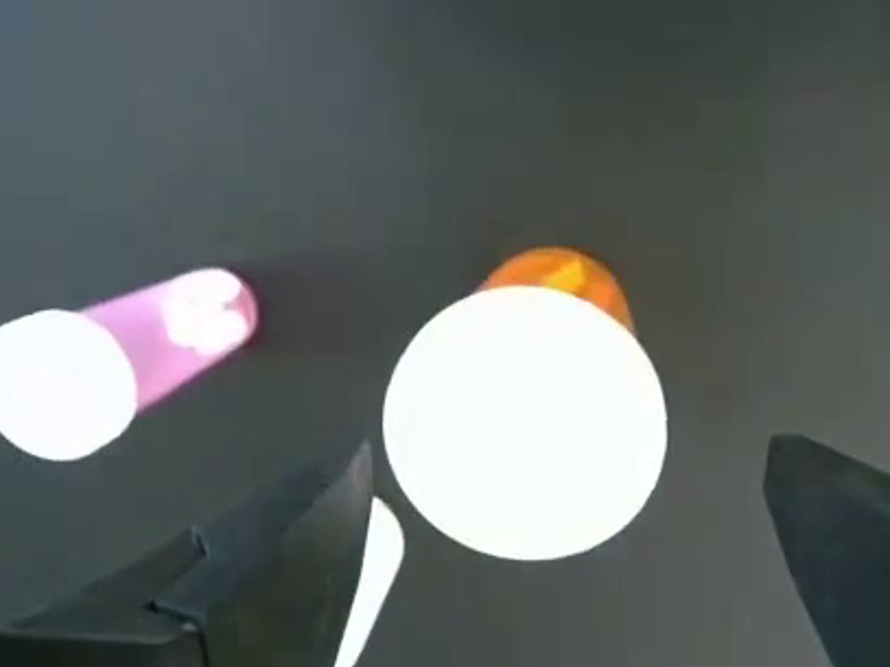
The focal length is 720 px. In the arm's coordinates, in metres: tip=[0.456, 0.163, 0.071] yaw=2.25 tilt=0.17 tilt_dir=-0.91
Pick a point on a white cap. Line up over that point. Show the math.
White cap: at (525, 420)
Where the gripper would land: (587, 481)
Error right in the image ≈ -0.009 m
Error up in the image ≈ 0.011 m
Image right, in the arm's axes = (cos(yaw), sin(yaw)) = (cos(2.25), sin(2.25)) = (-0.628, 0.778)
Image up, in the arm's axes = (-sin(yaw), cos(yaw)) = (-0.778, -0.628)
Move = error right × image right + error up × image up = -0.009 × (-0.628, 0.778) + 0.011 × (-0.778, -0.628) = (-0.003, -0.014) m
New position = tip + move = (0.456, 0.163) + (-0.003, -0.014) = (0.453, 0.149) m
Length of the move = √((-0.003)² + (-0.014)²) = 0.014 m
Lined up before moving (within 0.02 m)? 0.014 < 0.02, so yes
